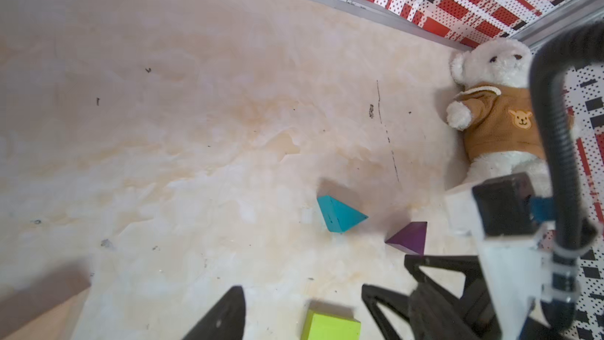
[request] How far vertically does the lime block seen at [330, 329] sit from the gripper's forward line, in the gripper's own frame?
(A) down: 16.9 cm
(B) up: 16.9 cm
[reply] (A) down: 16.9 cm
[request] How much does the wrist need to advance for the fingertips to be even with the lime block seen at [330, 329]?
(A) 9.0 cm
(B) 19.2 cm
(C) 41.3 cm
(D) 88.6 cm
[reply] (A) 9.0 cm
